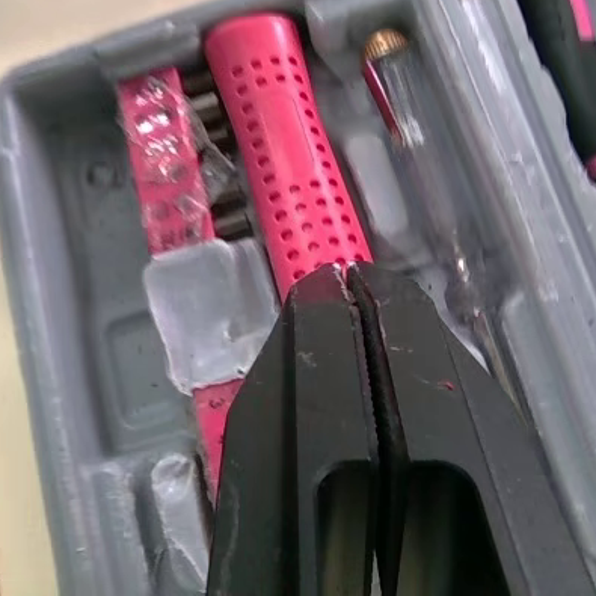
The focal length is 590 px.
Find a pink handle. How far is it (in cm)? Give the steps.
Position in the image: (278, 144)
Endpoints: (245, 164), (327, 137)
Apparent size = sqrt((327 - 245)^2 + (164 - 137)^2) = 86 px
Actual size ≈ 2.0 cm
Distance = focal length * actual size / apparent size = 590 * 2.0 / 86 = 13.7 cm
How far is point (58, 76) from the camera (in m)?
0.148
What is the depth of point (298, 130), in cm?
13.9
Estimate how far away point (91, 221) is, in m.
0.154
